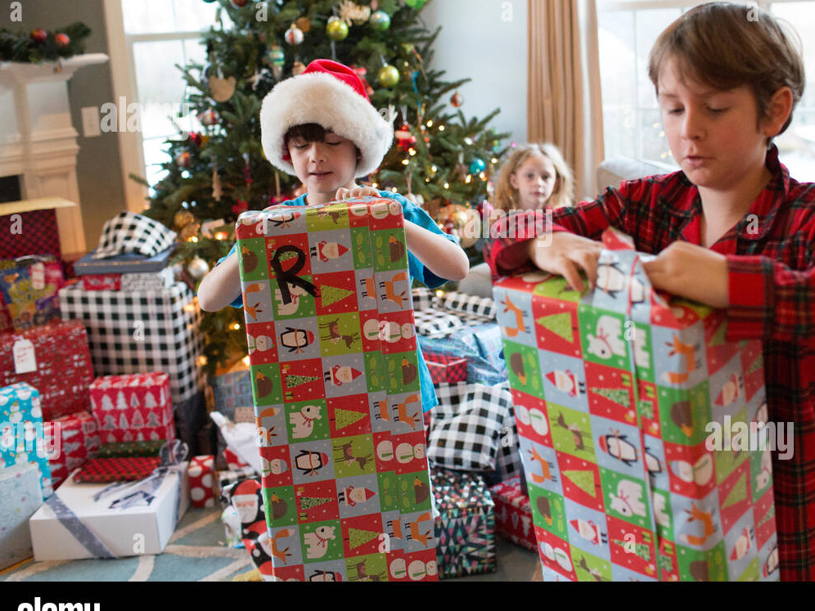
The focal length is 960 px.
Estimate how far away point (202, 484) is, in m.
3.10
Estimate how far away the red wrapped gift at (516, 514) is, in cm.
270.7
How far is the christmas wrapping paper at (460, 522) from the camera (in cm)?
258.4
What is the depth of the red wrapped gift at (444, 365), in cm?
296.3
